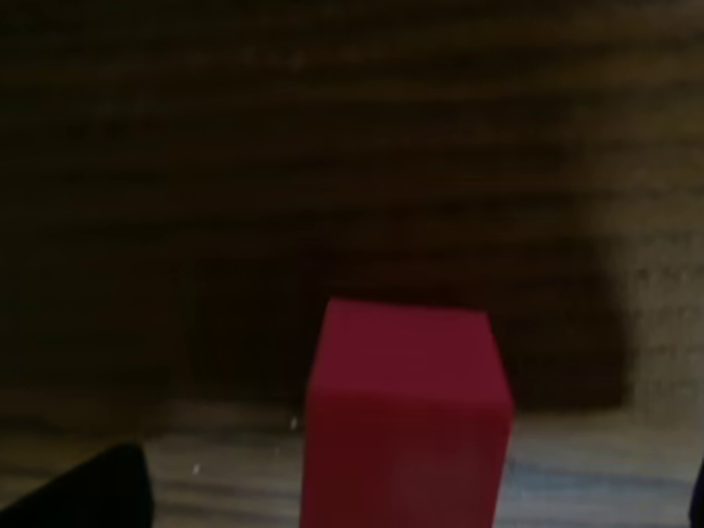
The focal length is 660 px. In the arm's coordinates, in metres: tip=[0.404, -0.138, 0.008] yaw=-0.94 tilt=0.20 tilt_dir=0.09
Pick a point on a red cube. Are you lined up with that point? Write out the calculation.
Red cube: pixel (401, 427)
Where the gripper would land: (414, 489)
Error right in the image: about -0.002 m
Error up in the image: about 0.019 m
Image right, in the arm's axes = (cos(yaw), sin(yaw)) = (cos(-0.94), sin(-0.94)) = (0.590, -0.808)
Image up, in the arm's axes = (-sin(yaw), cos(yaw)) = (0.808, 0.590)
Move = error right * image right + error up * image up = -0.002 * (0.590, -0.808) + 0.019 * (0.808, 0.590) = (0.014, 0.013) m
Target = tip + move = (0.404, -0.138) + (0.014, 0.013) = (0.418, -0.125) m
Distance to move = sqrt(0.014^2 + 0.013^2) = 0.019 m
Lined up (within 0.02 m)? 0.019 < 0.02, so yes
